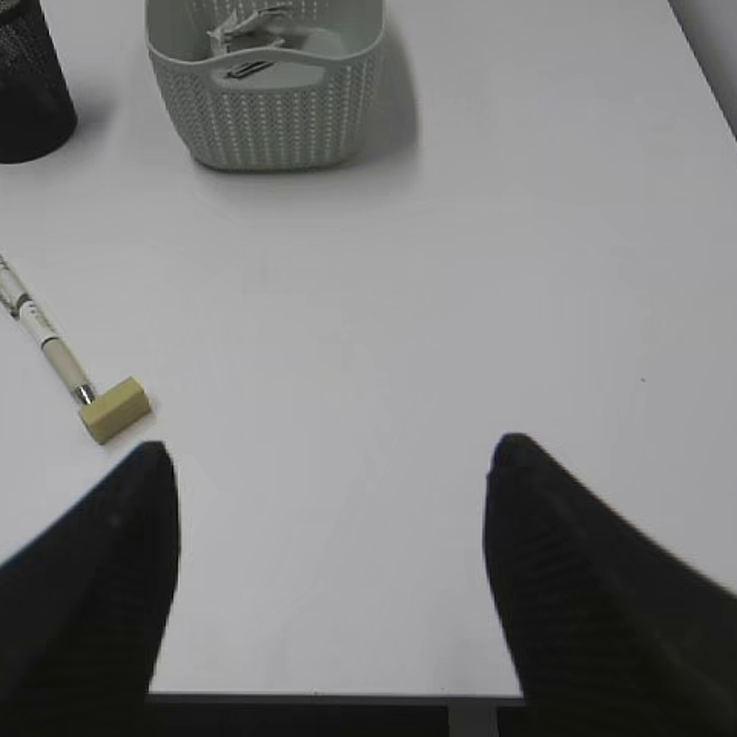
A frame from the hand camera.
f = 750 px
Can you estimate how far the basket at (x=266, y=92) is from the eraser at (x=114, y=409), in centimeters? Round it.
20 cm
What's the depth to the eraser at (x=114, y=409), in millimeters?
370 mm
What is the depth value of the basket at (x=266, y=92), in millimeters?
439 mm
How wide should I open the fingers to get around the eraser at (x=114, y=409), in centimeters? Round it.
2 cm
